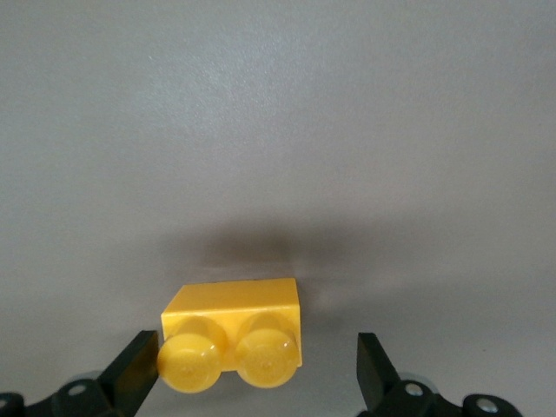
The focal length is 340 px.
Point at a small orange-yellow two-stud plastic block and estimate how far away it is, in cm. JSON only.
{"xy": [240, 326], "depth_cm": 15.3}
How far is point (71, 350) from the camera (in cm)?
18.8
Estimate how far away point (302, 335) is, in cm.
19.0
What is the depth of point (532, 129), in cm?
17.8
